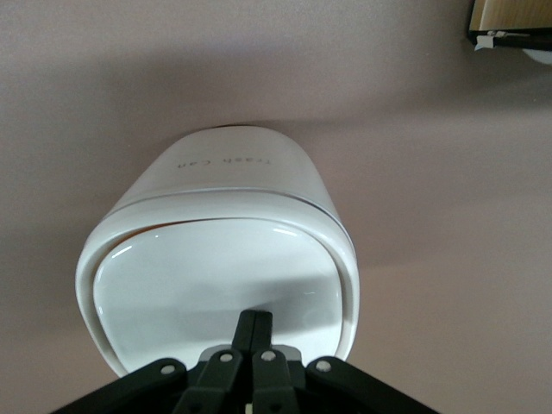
Tell me how far into the scene pixel <464, 348> sits, measured from the camera.
Answer: 15.4 in, roughly.
Is it the case that pixel <431, 210> lies farther from the camera than pixel <78, 377>? Return a boolean.
Answer: false
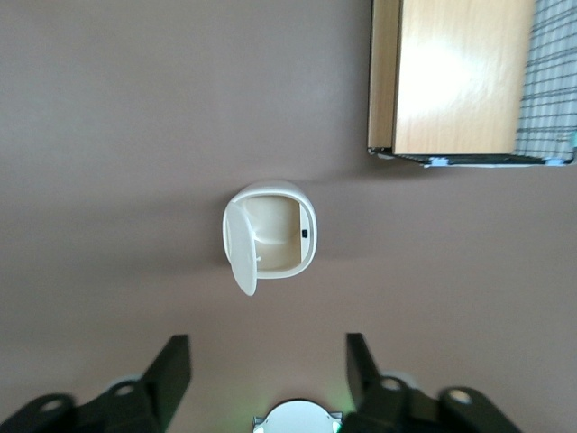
Tell me how far into the scene pixel <136, 53> sits, measured from the camera.
Answer: 22.1 in, roughly.
Is it the case that pixel <145, 416> lies farther from the camera than pixel <141, 16>? Return a boolean.
Answer: false
